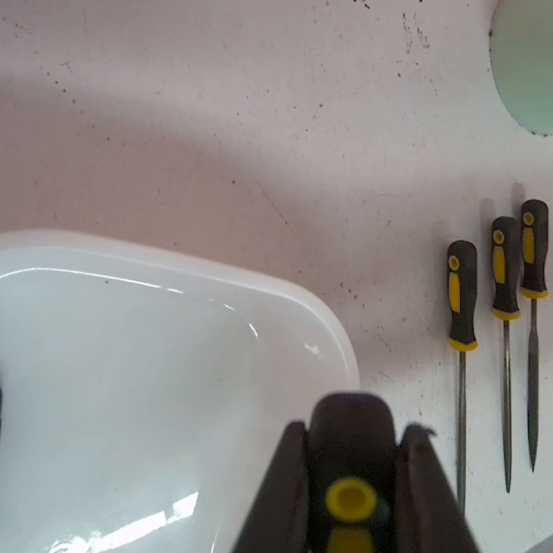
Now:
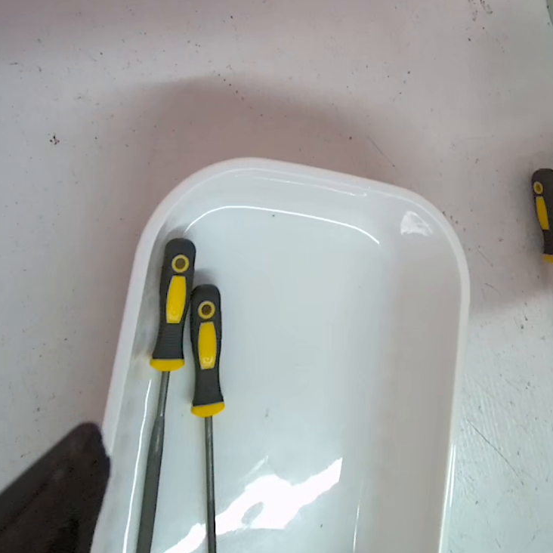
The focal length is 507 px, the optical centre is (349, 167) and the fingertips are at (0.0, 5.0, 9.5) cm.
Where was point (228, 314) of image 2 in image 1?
[12, 425]
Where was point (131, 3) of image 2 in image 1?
out of view
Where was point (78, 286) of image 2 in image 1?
out of view
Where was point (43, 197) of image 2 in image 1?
out of view
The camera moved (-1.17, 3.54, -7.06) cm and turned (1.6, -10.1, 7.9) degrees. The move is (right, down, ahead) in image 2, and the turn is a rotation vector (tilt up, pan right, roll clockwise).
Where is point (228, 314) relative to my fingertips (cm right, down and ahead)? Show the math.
Same point in image 1: (12, 425)
Lens distortion: small
With the camera's turn undone = (12, 425) rotated by (-1.6, 10.1, -7.9) degrees = (160, 455)
Shift in y = 455 - 314 = 141 px
Pixels from centre = 455 - 167 = 288 px
Depth = (focal length * move down - pixels from centre * move ahead) / shift = (507 * 3.54 - 288 * (-7.06)) / 141 = (1794.78 - (-2033.28)) / 141 = 3828.06 / 141 = 27.1 cm
Right of the camera: about -6.5 cm
Down from the camera: about 7.4 cm
From the fingertips = (right, down, depth) - fingertips = (-6.5, 7.4, 27.1) - (0.0, 5.0, 9.5) = (-6.5, 2.4, 17.6) cm
Would closing now pinch that exact spot? no
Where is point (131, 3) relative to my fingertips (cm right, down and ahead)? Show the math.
Same point in image 1: out of view, so can't triangulate
Depth: about 28.2 cm
Right of the camera: about -12.2 cm
Down from the camera: about -8.6 cm
From the fingertips = (right, down, depth) - fingertips = (-12.2, -8.6, 28.2) - (0.0, 5.0, 9.5) = (-12.2, -13.6, 18.7) cm
Would closing now pinch that exact spot? no
